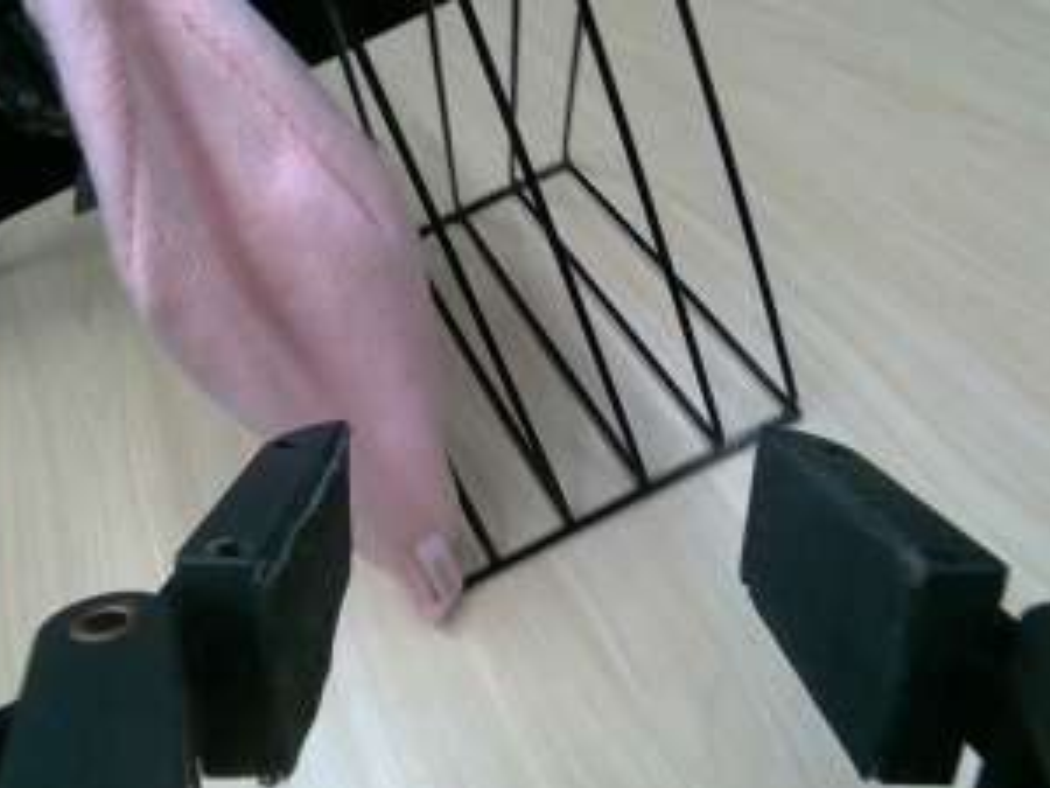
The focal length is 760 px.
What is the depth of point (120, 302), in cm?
42.2
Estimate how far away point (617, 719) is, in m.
0.240
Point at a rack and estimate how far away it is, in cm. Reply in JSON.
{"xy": [610, 264], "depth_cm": 34.5}
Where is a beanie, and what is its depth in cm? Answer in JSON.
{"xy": [260, 278], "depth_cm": 18.5}
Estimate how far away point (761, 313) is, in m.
0.310
